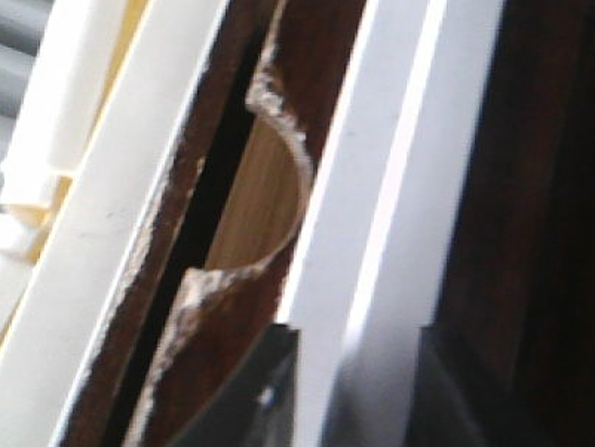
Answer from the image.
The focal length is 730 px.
The photo places the spot at (46, 208) at a depth of 27.0 cm.
The range from the camera to the spot at (312, 229) is 15.1 cm.
From the spot at (100, 348) to the spot at (235, 100) it is 10.0 cm.
